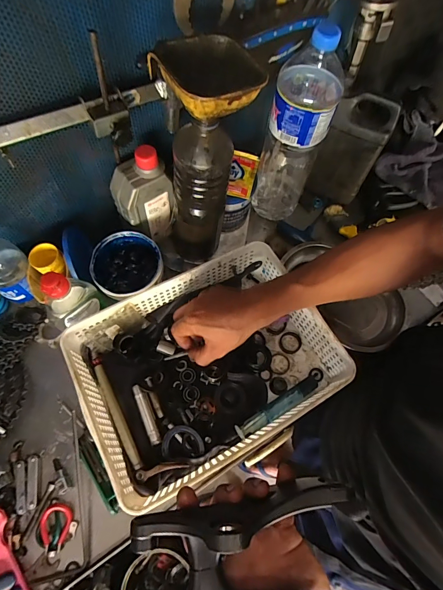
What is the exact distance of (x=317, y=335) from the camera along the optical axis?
48.5cm

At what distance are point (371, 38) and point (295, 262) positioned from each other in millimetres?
350

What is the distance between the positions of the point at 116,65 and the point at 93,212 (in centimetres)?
22.2

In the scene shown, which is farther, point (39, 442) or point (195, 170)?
point (39, 442)

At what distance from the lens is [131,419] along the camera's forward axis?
1.519 ft

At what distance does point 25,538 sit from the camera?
0.416m

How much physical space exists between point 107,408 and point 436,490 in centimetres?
38.7

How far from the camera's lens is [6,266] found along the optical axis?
0.444m

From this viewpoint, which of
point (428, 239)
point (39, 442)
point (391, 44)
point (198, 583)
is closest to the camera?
point (198, 583)

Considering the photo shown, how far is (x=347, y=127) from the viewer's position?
0.548m

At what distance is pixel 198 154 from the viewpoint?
0.380m

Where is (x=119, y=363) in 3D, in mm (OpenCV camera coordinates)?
(-151, 102, 494)

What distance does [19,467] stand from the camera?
1.440 feet

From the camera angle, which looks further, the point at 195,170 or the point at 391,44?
the point at 391,44

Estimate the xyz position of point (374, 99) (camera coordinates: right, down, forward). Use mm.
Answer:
(240, -306, 520)

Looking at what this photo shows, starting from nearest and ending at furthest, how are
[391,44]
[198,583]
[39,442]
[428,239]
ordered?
1. [198,583]
2. [428,239]
3. [39,442]
4. [391,44]

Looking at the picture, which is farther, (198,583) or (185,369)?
(185,369)

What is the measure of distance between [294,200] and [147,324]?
1.197 ft

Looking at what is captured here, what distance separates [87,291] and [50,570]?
344mm

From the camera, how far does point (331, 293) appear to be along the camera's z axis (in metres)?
0.425

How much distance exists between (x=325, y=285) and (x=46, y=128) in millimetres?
366

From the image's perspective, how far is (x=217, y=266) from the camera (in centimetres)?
51.2

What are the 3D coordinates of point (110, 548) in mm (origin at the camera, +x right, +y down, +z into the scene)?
(-138, 317, 415)
